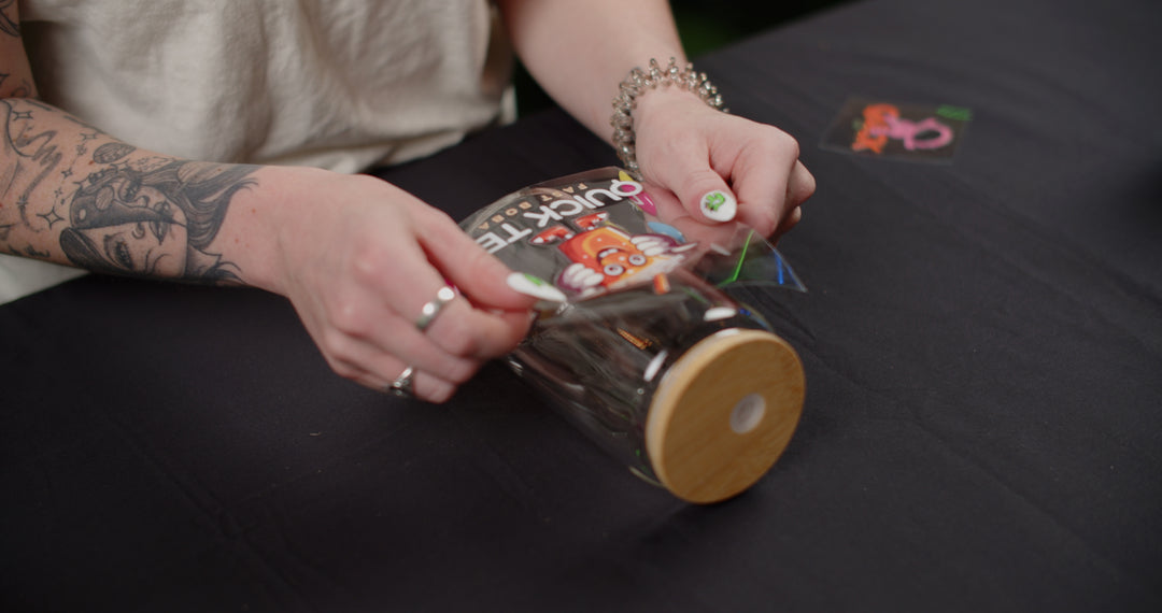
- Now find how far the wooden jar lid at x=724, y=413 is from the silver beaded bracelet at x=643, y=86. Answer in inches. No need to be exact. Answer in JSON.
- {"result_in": 8}
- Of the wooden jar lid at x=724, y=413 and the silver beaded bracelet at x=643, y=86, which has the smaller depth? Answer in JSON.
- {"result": "wooden jar lid"}
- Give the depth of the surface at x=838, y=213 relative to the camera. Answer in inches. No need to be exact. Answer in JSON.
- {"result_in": 22}
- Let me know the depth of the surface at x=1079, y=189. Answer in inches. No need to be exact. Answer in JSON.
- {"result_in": 23}
